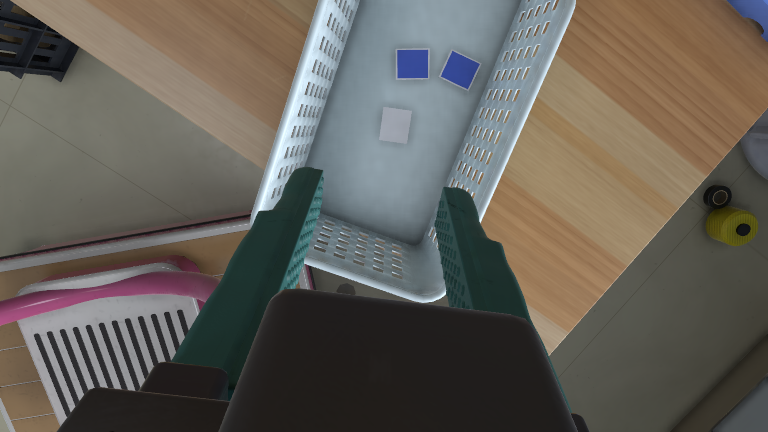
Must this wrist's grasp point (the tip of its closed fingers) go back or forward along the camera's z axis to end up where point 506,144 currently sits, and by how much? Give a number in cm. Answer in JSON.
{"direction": "forward", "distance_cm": 10.9}

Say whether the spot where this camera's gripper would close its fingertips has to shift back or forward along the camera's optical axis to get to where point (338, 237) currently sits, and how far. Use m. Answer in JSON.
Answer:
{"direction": "forward", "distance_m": 0.172}

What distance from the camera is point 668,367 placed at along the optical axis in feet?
4.185

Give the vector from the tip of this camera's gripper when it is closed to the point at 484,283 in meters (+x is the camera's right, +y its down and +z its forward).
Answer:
(0.027, 0.024, -0.057)

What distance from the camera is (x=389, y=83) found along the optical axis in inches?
13.76

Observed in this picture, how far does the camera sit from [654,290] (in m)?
1.216

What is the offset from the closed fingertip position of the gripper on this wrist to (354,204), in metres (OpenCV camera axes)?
(-0.024, -0.003, 0.204)

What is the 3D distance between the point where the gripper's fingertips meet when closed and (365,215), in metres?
0.207

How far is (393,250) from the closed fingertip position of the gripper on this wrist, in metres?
0.193

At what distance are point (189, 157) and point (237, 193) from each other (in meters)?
0.146

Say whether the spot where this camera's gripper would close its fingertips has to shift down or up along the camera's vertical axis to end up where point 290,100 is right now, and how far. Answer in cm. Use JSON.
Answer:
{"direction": "up", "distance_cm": 6.3}

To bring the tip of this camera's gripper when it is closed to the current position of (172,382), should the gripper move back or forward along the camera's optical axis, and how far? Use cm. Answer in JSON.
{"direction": "back", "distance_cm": 9.8}

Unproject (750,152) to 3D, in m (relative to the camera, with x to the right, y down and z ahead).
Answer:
(0.925, -0.160, 1.107)

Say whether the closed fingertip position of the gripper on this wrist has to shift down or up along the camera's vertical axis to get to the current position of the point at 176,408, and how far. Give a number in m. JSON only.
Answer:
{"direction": "down", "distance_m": 0.033}

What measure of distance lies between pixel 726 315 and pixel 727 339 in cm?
7.7

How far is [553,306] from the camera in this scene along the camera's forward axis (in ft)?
1.314

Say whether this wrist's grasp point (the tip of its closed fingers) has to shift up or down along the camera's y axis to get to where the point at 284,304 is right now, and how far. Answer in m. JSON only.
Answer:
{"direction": "down", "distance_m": 0.017}

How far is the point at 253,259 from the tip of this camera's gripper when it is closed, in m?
0.071

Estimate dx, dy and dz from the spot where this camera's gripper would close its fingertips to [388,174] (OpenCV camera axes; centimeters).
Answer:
(0.5, -2.8, 19.9)

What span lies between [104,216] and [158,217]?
13.8cm
